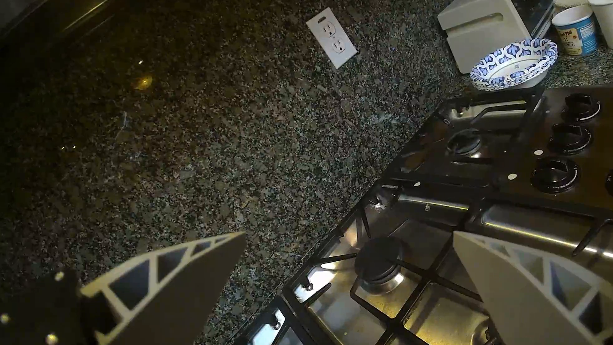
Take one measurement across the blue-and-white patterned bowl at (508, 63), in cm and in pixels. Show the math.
Actual span ≈ 18.3 cm
Edges: (471, 81), (556, 47)
Span in the image = √((556 - 471)² + (81 - 47)²) = 92 px
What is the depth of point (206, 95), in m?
0.50
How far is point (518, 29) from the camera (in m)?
0.65
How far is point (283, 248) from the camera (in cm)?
58.6
